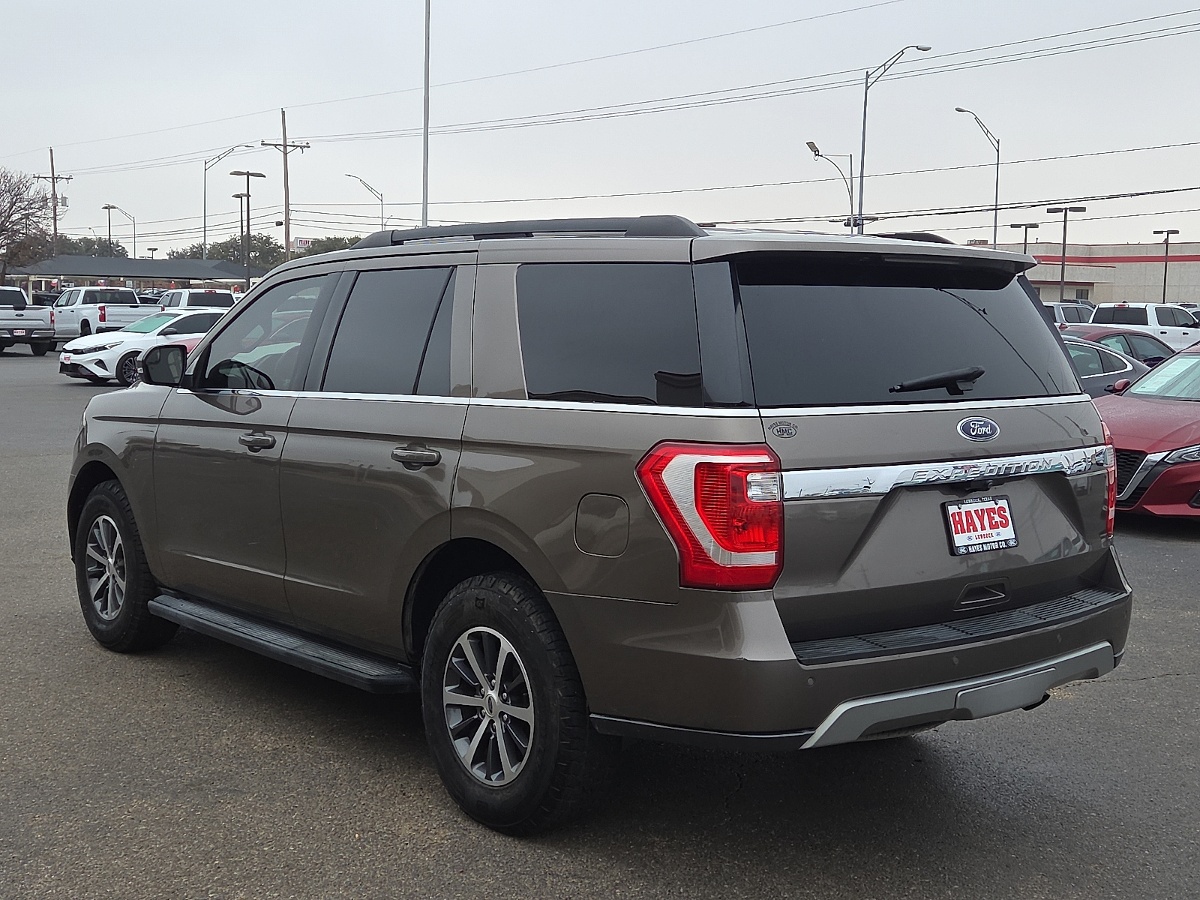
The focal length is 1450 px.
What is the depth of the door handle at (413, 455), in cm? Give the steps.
Endpoints: (390, 454), (440, 459)
Physical size ≈ 16.2 cm
Size in the image = √((440 − 390)² + (459 − 454)²) = 50 px
Distance = focal length × physical size / size in the image = 1450 × 16.2 / 50 = 469.8 cm
